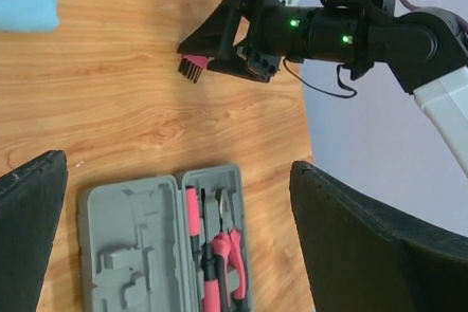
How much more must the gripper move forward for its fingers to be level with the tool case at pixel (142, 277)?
About 5.7cm.
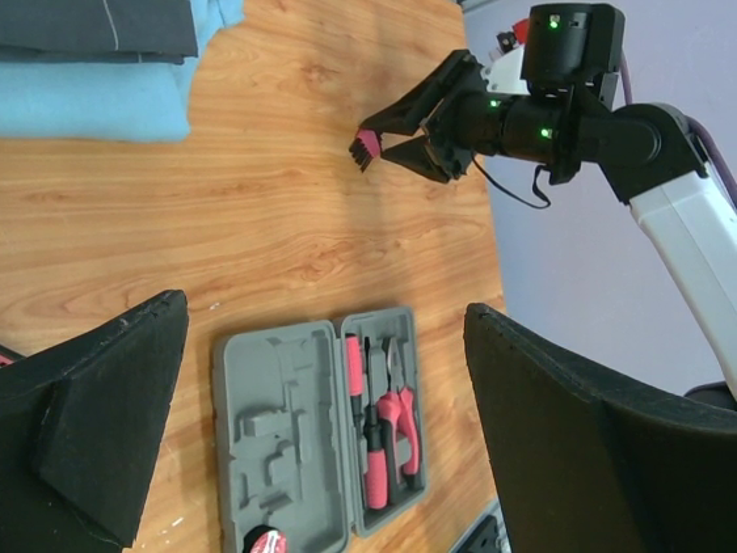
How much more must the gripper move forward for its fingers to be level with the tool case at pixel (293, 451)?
About 5.5cm.
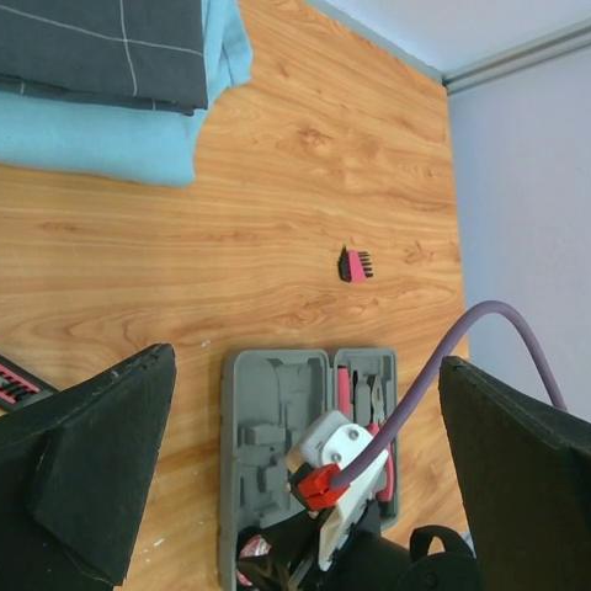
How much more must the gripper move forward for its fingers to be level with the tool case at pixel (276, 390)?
About 13.8cm.
